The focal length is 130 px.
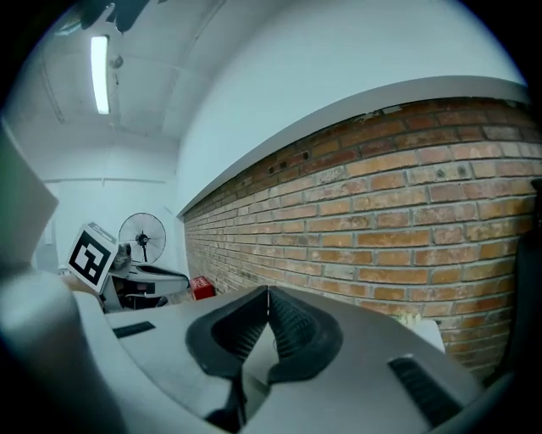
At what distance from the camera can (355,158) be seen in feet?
1.17

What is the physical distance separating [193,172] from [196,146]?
0.28m

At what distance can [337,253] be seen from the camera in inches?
16.14

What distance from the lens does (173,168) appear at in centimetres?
204.9

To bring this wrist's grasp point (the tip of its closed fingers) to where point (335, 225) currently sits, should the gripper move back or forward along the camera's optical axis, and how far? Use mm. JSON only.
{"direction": "forward", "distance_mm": 309}

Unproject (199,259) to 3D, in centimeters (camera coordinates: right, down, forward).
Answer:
(-91.2, 50.1, 145.9)

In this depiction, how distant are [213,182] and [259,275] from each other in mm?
676

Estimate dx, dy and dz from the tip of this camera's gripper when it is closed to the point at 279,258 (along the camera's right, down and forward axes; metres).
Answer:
(0.043, 0.130, 0.481)

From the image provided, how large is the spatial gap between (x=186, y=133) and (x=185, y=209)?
128.2cm

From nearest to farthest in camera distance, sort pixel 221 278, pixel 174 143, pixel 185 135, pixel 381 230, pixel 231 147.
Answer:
pixel 381 230 → pixel 231 147 → pixel 221 278 → pixel 185 135 → pixel 174 143

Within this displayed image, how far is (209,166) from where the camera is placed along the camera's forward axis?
82.5 cm

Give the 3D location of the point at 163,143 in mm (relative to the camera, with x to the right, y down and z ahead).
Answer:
(-2163, -1541, 1889)

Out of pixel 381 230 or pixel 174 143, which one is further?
pixel 174 143

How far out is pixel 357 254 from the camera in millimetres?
363

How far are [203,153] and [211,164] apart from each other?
263 mm

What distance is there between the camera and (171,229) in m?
2.00

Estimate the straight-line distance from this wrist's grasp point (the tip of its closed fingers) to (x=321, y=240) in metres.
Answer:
0.40

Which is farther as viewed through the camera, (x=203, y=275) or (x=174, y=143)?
(x=174, y=143)

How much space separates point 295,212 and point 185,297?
229.0 centimetres

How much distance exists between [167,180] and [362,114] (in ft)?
9.38

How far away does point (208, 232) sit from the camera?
1189 mm

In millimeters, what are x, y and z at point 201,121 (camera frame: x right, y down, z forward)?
(-768, -1078, 1089)

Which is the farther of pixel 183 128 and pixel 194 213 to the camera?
pixel 183 128

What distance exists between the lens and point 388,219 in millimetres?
301

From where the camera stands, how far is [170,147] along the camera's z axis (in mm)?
1995

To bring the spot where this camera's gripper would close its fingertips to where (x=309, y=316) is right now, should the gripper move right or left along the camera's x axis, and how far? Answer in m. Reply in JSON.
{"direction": "right", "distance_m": 0.029}

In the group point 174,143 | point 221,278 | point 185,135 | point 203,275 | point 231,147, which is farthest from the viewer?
point 174,143
